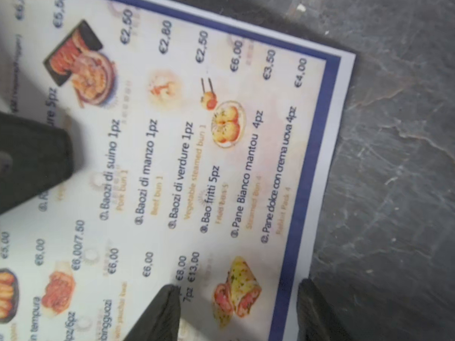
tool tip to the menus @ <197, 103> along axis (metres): 0.03
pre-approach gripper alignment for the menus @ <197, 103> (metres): left by 0.01; up by 0.06
